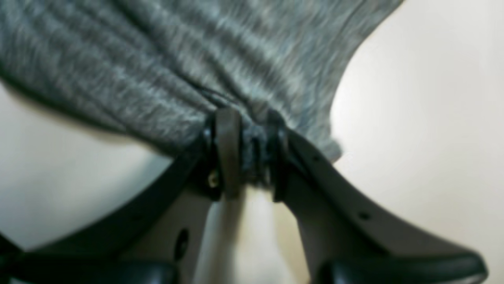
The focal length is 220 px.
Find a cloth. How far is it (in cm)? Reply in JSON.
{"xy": [158, 58], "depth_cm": 10.8}
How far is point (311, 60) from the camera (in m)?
0.123
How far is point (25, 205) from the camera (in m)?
0.101
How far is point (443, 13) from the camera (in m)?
0.158
